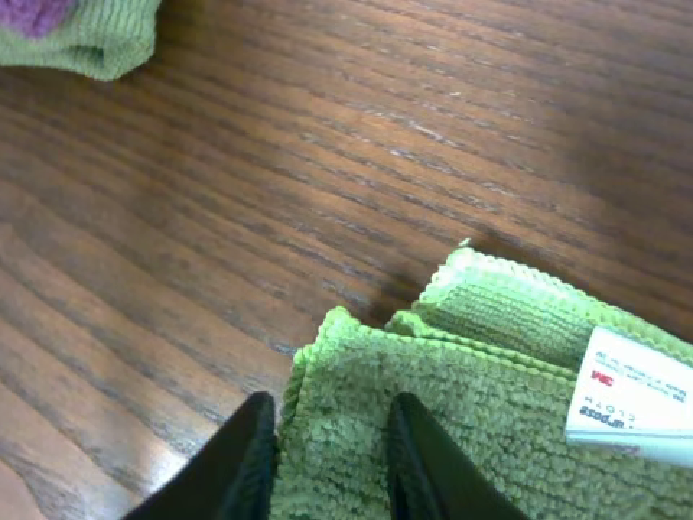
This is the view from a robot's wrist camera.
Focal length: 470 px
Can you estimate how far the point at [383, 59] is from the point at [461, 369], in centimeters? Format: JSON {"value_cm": 8.3}
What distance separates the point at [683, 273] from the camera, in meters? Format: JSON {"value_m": 0.107}
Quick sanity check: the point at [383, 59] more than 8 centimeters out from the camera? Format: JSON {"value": true}
